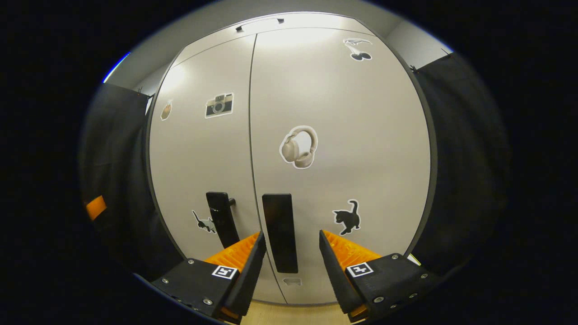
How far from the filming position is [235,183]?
0.626 ft

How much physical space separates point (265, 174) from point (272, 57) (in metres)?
0.210

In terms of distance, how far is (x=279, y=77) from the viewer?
0.169m

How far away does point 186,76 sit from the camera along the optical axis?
0.170 metres

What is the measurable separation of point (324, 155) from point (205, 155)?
0.171 meters

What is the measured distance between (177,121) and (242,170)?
0.171m

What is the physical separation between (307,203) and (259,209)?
6.8cm

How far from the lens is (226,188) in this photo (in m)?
0.193

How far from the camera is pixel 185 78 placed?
0.561ft

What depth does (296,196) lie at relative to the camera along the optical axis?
0.581 feet

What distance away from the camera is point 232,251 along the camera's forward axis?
98mm

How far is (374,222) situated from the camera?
0.168m

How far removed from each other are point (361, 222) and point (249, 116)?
0.226m

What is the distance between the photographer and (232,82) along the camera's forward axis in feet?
0.576

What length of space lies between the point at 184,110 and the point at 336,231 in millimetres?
329

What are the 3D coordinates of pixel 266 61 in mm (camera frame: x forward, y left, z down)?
(168, 37, -186)

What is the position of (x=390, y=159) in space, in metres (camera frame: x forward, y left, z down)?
(0.159, -0.135, -0.010)

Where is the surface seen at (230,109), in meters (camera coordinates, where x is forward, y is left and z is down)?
(0.180, 0.085, -0.092)
